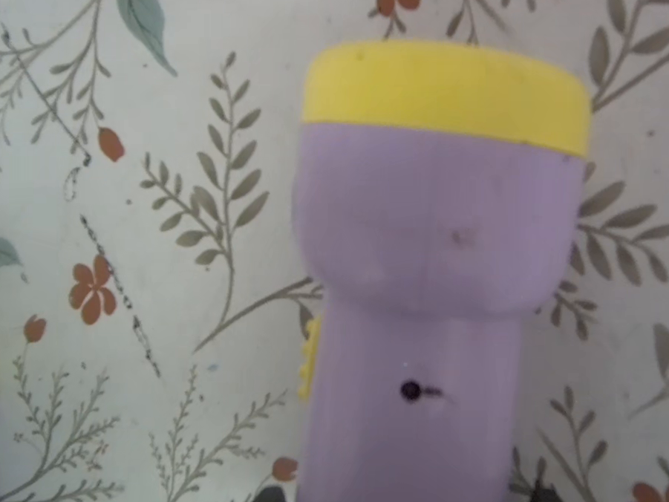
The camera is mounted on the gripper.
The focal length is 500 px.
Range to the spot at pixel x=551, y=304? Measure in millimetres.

97 millimetres from the camera.

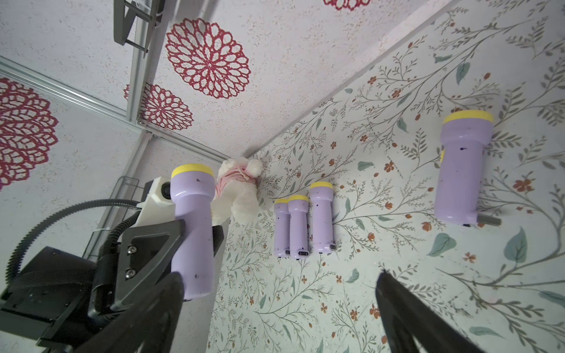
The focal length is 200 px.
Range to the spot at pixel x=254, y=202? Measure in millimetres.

544 millimetres from the camera.

